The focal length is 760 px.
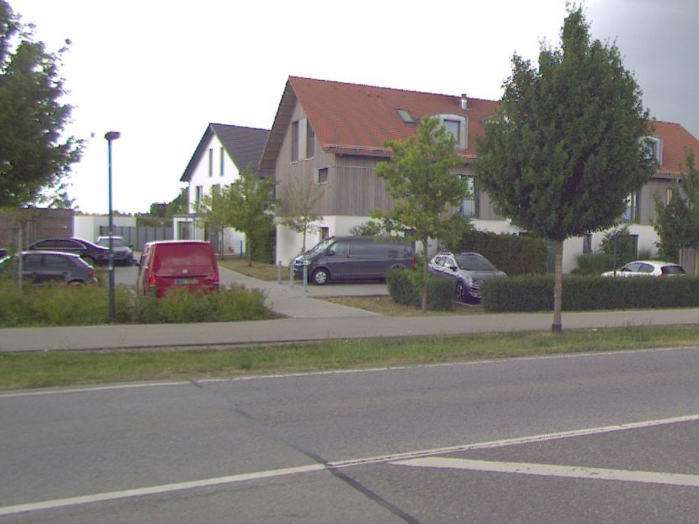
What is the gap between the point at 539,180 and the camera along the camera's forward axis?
15.6m

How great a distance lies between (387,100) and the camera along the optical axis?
41389mm

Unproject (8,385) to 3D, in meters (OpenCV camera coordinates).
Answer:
(-3.37, 1.19, 8.28)

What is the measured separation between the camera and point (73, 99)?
12.4 m

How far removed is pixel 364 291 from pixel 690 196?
1379 centimetres

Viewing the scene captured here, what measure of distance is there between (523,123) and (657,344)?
609 centimetres

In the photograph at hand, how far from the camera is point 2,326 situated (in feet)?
53.4

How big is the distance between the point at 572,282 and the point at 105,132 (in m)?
13.9

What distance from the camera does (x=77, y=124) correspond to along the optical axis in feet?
41.9

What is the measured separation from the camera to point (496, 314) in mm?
19536

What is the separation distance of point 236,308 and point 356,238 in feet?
43.0

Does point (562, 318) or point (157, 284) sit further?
point (157, 284)

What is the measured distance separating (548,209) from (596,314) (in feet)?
19.8

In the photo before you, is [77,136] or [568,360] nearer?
[568,360]

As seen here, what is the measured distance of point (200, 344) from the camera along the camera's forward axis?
14.4m

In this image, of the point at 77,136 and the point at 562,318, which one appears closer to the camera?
the point at 77,136

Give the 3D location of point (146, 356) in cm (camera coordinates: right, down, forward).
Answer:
(-298, 137, 1206)

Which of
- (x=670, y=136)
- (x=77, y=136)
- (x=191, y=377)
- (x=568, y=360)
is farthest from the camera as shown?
(x=670, y=136)

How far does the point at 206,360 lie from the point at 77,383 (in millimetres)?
2532

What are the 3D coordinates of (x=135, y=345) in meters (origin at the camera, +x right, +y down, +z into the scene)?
(-3.69, 1.42, 14.12)

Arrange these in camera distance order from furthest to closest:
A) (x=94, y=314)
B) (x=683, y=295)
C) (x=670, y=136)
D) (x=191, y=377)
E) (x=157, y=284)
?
(x=670, y=136) > (x=683, y=295) > (x=157, y=284) > (x=94, y=314) > (x=191, y=377)

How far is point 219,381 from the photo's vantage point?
27.5ft

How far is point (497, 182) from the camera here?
16.4 m
